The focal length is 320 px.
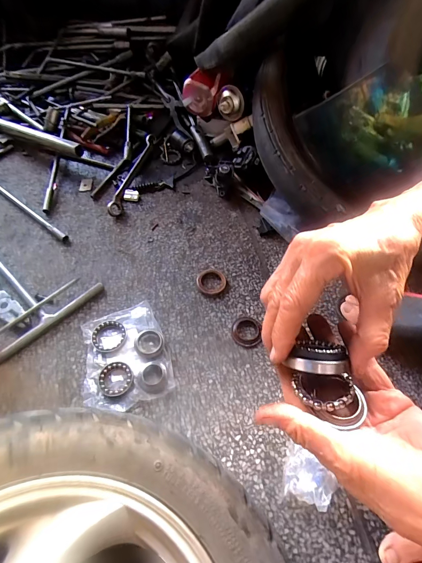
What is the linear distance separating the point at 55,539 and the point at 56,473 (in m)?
0.05

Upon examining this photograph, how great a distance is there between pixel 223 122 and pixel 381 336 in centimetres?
58.8

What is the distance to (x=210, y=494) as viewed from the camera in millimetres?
278

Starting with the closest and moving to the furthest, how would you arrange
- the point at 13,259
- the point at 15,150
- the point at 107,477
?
the point at 107,477 → the point at 13,259 → the point at 15,150

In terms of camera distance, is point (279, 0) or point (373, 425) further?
point (279, 0)

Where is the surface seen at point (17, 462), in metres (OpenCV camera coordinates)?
(-0.155, 0.146, 0.258)

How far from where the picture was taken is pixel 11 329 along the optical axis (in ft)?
1.44

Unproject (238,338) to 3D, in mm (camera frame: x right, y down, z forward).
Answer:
(39, 82, 457)

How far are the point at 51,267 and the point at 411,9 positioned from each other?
1.897 feet

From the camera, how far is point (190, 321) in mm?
468

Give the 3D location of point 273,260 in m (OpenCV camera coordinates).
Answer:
(0.106, -0.036, 0.544)

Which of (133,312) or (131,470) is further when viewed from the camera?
(133,312)

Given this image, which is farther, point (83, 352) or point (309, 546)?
point (83, 352)

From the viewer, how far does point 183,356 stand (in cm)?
44.0

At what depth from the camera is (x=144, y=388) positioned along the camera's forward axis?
1.336 feet

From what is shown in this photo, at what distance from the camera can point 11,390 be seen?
400 millimetres

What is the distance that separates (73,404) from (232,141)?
21.36 inches

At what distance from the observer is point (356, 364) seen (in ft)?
0.71

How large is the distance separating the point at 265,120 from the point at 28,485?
1.800ft

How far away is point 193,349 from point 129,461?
18.3 centimetres

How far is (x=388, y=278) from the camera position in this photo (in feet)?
0.70

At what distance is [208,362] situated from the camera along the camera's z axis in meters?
0.44

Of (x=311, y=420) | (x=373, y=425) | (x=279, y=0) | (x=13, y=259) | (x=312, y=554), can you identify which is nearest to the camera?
(x=311, y=420)
